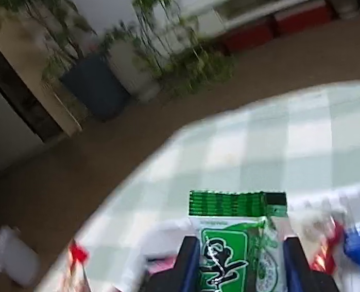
The range from the camera to point [104, 140] is 7 feet.
Comparing how far point [196, 83] and the green seaweed snack packet @ [234, 273] are from the camera, the farther is point [196, 83].
Between the green seaweed snack packet @ [234, 273] and point [49, 168], the distance is 9 feet.
The distance of point [104, 140] from point [32, 42] is about 5 feet.
